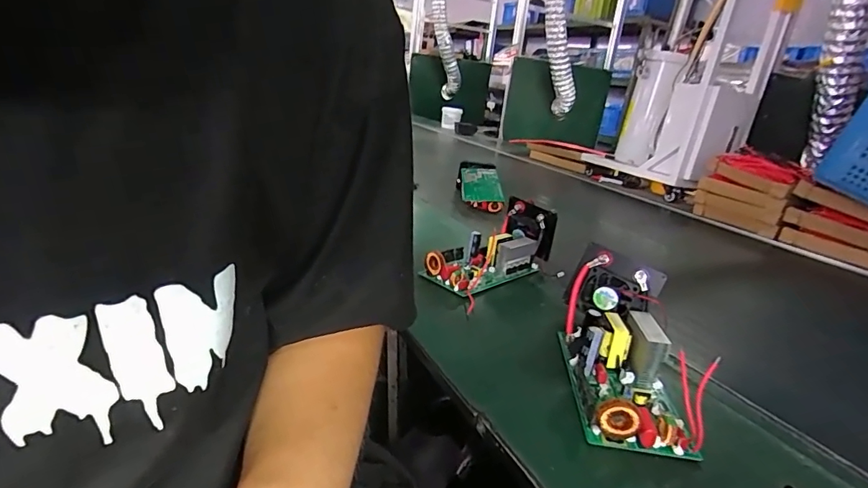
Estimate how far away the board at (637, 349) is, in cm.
49.4
